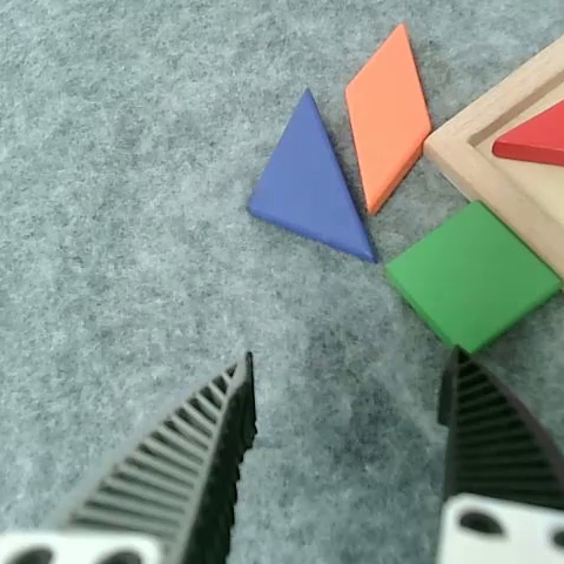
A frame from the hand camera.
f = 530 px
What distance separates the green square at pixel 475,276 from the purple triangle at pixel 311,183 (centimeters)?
approximately 6.0 centimeters
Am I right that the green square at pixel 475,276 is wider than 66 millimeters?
nope
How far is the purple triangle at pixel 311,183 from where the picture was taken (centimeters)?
approximately 17.3 centimeters
